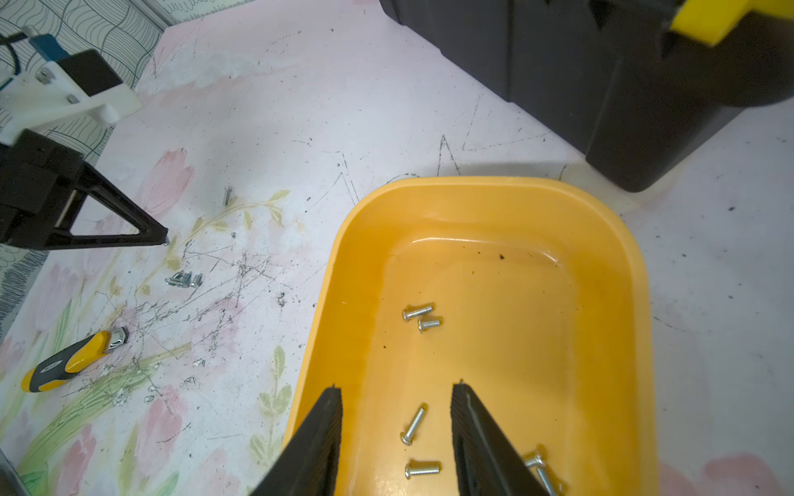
### Is the pointing axis of your fingers within 2in of the screw at (406, 436)? Format: JSON
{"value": false}

### Would the gripper still be short of the screw at (406, 436) after advancing 1.6in in the direction it points? Format: JSON
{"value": true}

